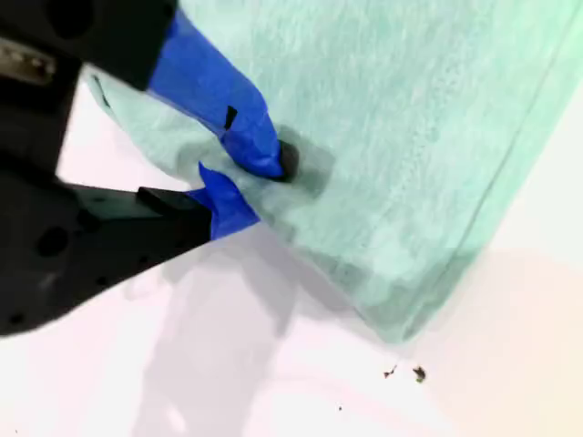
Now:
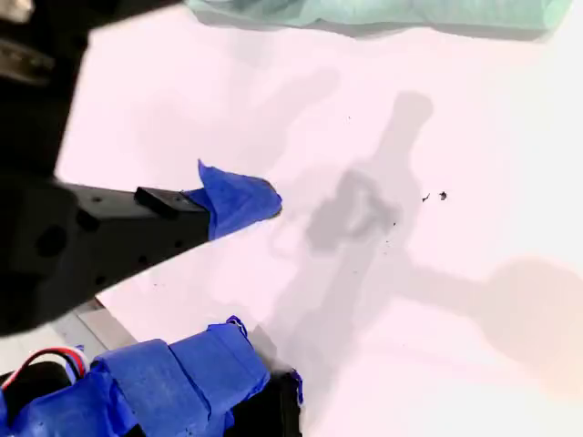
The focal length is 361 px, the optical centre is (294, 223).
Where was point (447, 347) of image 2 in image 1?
out of view
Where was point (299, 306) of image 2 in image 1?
out of view
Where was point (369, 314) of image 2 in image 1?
out of view
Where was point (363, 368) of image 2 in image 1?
out of view
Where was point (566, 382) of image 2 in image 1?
out of view
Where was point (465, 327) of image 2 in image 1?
out of view
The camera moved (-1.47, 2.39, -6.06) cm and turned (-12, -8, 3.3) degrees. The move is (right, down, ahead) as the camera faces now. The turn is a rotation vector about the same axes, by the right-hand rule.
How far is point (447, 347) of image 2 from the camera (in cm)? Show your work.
In image 1: out of view, so can't triangulate
Estimated depth ≈ 13.5 cm
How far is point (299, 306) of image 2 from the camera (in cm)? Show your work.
In image 1: out of view, so can't triangulate
Estimated depth ≈ 18.1 cm
